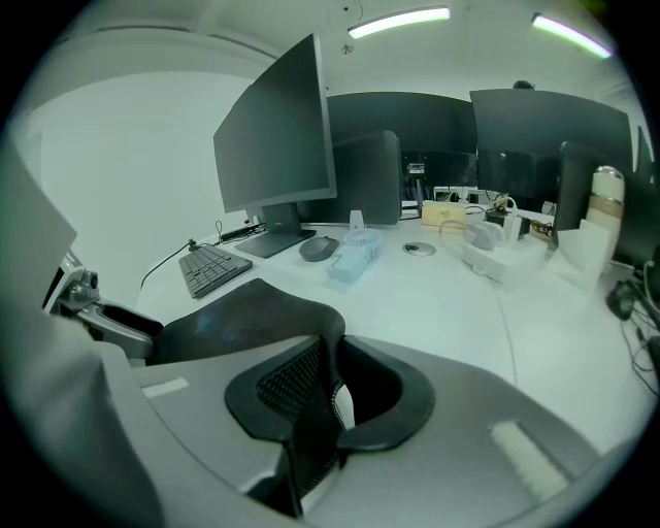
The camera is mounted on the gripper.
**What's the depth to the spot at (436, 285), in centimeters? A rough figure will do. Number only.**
19

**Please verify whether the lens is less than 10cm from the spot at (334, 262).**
Nope.

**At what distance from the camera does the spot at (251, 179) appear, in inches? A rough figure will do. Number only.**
14

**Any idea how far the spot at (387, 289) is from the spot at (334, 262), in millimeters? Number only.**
85

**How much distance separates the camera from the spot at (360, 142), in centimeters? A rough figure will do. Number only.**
33

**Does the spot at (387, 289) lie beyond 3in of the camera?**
Yep.

